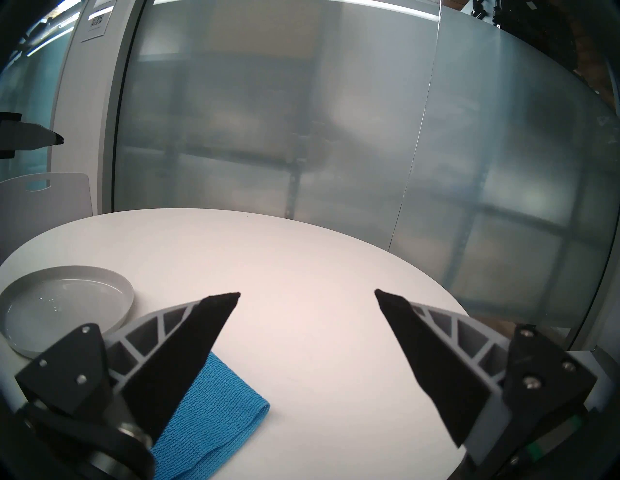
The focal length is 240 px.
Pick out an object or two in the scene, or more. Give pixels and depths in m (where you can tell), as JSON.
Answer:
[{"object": "pale grey-white plate", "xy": [60, 311]}, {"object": "bright blue napkin", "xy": [214, 425], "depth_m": 0.159}]

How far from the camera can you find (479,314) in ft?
3.293

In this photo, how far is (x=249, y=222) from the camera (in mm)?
760

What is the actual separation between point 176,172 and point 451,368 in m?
1.215

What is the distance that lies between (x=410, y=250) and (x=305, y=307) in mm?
764

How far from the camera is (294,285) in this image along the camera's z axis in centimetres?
41.6

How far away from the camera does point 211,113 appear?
95.3cm

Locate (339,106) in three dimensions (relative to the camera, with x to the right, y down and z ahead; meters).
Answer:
(0.127, -0.501, 0.881)

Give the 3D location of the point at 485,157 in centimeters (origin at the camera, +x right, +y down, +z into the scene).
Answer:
(70.8, -30.6, 84.1)

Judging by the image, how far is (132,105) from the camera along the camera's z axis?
975 mm

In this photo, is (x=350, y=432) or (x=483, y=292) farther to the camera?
(x=483, y=292)

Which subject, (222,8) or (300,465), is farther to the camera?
(222,8)

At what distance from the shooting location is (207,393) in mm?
182

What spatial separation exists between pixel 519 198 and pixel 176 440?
4.125ft

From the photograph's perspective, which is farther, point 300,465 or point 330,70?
point 330,70

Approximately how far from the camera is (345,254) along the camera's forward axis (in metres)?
0.631

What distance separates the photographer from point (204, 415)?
166mm

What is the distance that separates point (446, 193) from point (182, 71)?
1238mm
